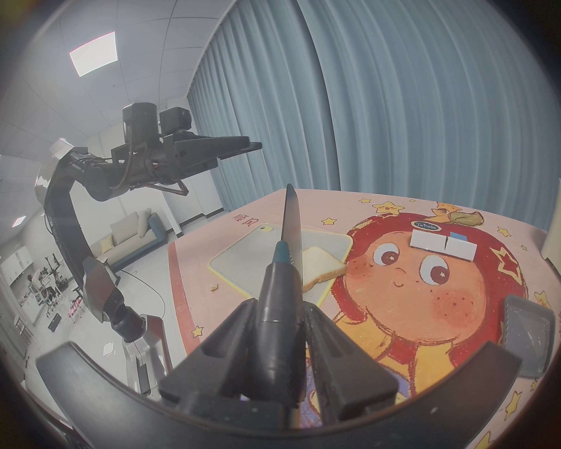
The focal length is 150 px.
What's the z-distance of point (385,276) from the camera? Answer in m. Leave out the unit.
0.178
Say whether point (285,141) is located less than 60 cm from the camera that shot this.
No.
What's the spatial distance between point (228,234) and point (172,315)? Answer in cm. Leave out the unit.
126.1
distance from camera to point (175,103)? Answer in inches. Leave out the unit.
93.8
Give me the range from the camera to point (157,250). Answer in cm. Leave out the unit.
241.1
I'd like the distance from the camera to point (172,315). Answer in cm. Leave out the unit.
103.5
